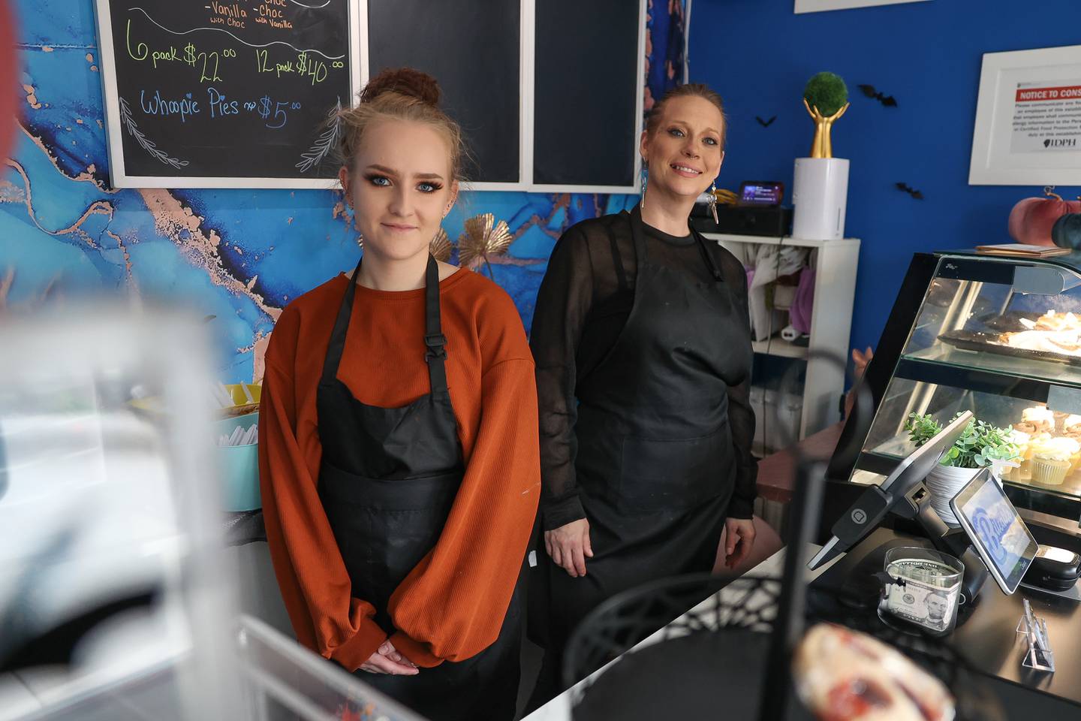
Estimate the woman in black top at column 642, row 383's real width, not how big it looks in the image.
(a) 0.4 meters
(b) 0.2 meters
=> a
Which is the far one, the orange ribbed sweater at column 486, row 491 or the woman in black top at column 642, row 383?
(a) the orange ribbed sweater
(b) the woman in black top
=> b
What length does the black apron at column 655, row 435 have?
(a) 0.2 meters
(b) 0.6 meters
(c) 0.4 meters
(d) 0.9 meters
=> d
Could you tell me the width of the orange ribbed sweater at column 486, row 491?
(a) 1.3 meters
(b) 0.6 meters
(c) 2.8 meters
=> b
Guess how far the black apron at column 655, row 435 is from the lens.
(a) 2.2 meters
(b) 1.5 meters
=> a
